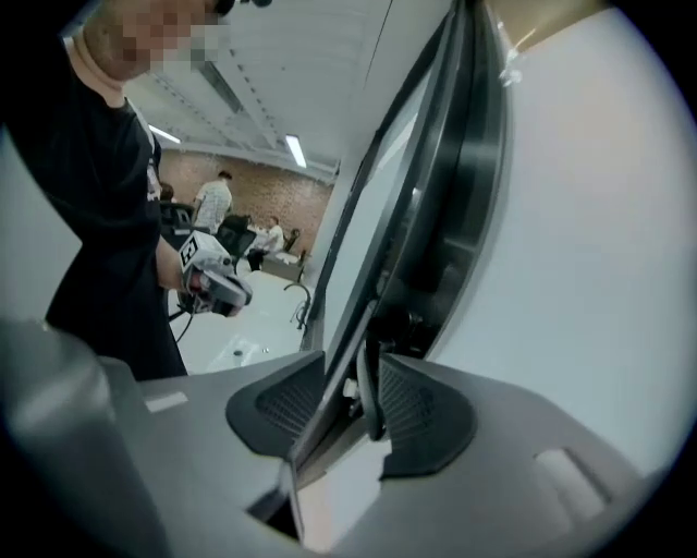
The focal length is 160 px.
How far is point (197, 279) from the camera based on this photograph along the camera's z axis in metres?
0.242

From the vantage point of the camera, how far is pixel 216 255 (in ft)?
0.897

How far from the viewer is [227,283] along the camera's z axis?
9.93 inches
